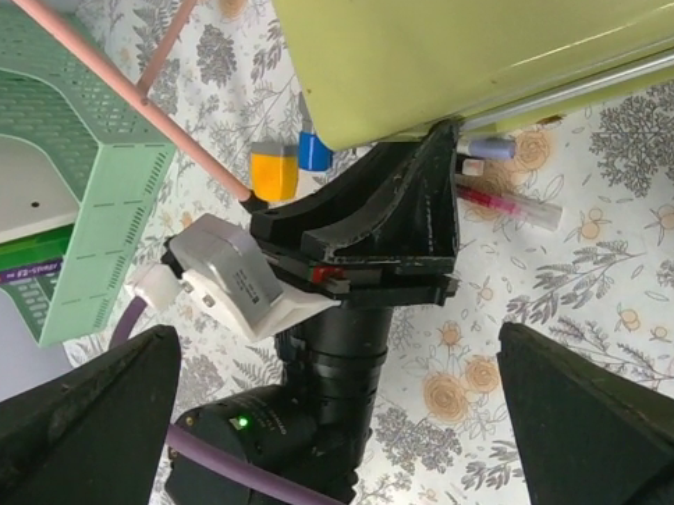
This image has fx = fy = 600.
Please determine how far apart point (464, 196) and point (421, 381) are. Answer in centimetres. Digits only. 16.1
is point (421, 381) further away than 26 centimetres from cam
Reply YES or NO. YES
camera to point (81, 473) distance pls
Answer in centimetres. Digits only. 9.3
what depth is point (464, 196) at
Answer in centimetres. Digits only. 43.7
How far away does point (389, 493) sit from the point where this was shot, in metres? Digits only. 0.540
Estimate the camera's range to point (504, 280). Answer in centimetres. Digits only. 43.7
